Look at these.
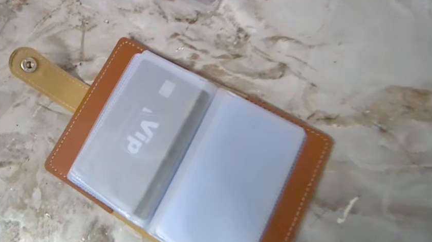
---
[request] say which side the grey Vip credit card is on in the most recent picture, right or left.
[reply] left
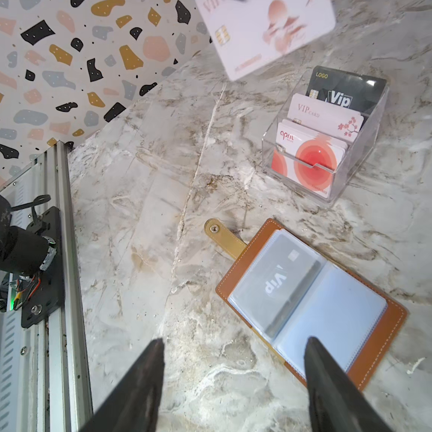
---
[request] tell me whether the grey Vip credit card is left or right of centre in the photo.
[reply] right
